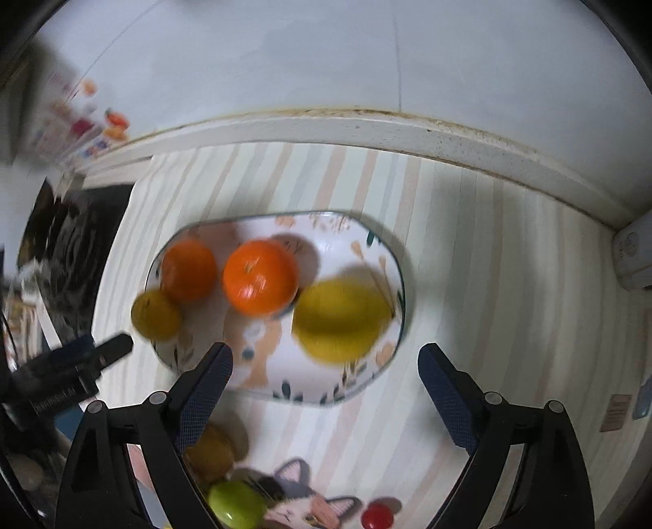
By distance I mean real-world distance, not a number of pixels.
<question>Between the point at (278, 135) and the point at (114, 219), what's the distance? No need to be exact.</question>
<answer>35 centimeters.</answer>
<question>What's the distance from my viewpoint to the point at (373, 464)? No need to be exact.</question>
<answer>18 centimeters.</answer>
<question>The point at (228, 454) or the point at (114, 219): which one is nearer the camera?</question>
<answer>The point at (228, 454).</answer>
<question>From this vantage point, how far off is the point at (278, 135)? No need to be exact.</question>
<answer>26 centimeters.</answer>
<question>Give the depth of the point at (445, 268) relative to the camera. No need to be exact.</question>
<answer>20 centimeters.</answer>
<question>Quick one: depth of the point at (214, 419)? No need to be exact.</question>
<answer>22 centimeters.</answer>
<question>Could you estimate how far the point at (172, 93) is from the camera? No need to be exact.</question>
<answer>21 centimeters.</answer>
